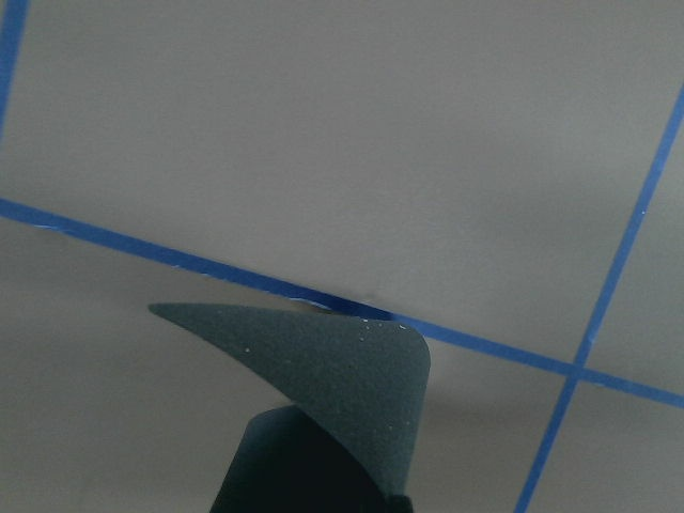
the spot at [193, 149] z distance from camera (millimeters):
287
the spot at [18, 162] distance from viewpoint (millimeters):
270
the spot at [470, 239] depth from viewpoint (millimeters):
334
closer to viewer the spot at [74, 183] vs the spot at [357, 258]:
spot at [74, 183]
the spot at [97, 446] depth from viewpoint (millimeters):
308
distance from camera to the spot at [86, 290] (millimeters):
289
